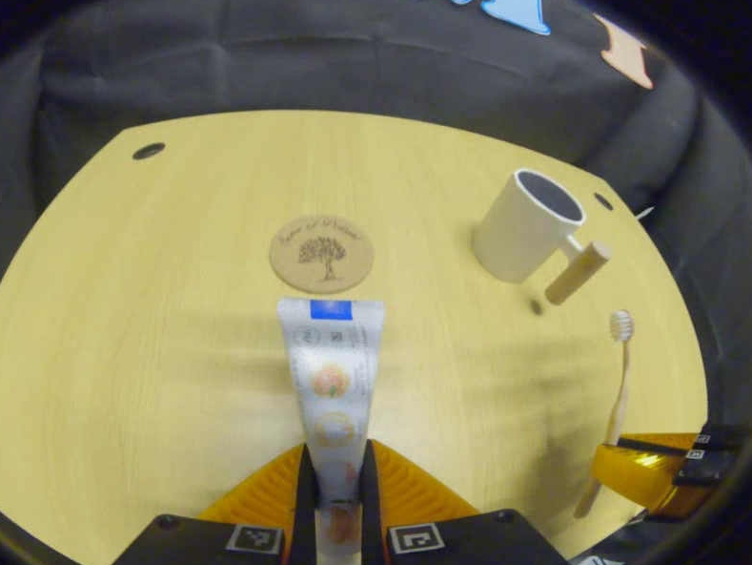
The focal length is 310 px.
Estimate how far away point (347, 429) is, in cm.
10.3
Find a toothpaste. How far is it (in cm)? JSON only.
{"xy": [331, 328], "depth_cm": 9.7}
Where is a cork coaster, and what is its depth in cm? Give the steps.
Position in the image: (339, 260)
Edges: (270, 254), (373, 254)
Apparent span = 373 - 270 = 103 px
True span ≈ 9.7 cm
Depth = focal length · true span / apparent span = 310 · 9.7 / 103 = 29.2 cm
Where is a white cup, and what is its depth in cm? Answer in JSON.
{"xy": [534, 219], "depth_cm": 22.1}
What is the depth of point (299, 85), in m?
0.519
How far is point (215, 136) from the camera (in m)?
0.415
